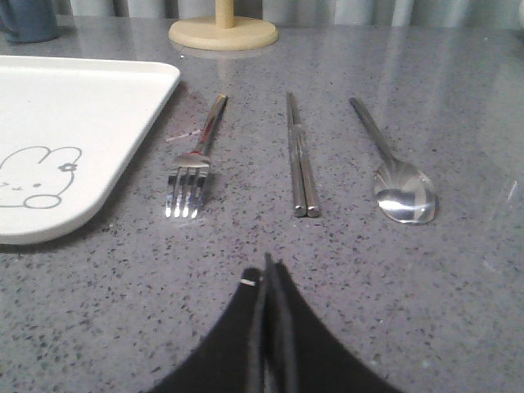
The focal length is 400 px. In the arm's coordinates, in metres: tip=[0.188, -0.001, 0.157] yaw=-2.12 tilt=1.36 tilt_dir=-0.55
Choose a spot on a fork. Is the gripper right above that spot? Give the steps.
Fork: at (195, 160)
Spot straight below the gripper: below the picture
Offset right in the picture ≈ -0.045 m
Offset up in the picture ≈ 0.140 m
Picture right, in the arm's axes = (cos(yaw), sin(yaw)) = (cos(-2.12), sin(-2.12)) = (-0.522, -0.853)
Picture up, in the arm's axes = (-sin(yaw), cos(yaw)) = (0.853, -0.522)
Move = offset right × picture right + offset up × picture up = -0.045 × (-0.522, -0.853) + 0.140 × (0.853, -0.522) = (0.143, -0.035) m
New position = tip + move = (0.188, -0.001) + (0.143, -0.035) = (0.331, -0.036) m
Length of the move = √(0.143² + (-0.035)²) = 0.147 m
Lined up (within 0.02 m)? 0.147 ≥ 0.02, so no
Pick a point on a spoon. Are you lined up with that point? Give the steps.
Spoon: at (393, 168)
Spot straight below the gripper: below the picture
Offset right in the picture ≈ 0.086 m
Offset up in the picture ≈ 0.159 m
Picture right, in the arm's axes = (cos(yaw), sin(yaw)) = (cos(-2.12), sin(-2.12)) = (-0.522, -0.853)
Picture up, in the arm's axes = (-sin(yaw), cos(yaw)) = (0.853, -0.522)
Move = offset right × picture right + offset up × picture up = 0.086 × (-0.522, -0.853) + 0.159 × (0.853, -0.522) = (0.091, -0.156) m
New position = tip + move = (0.188, -0.001) + (0.091, -0.156) = (0.279, -0.157) m
Length of the move = √(0.091² + (-0.156)²) = 0.181 m
Lined up (within 0.02 m)? 0.181 ≥ 0.02, so no
